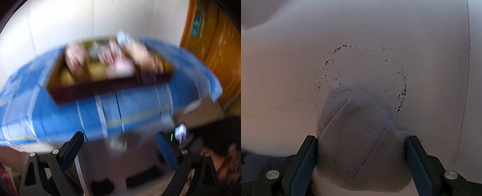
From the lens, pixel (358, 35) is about 145 millimeters away.
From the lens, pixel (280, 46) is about 154 millimeters away.
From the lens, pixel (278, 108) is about 167 millimeters away.
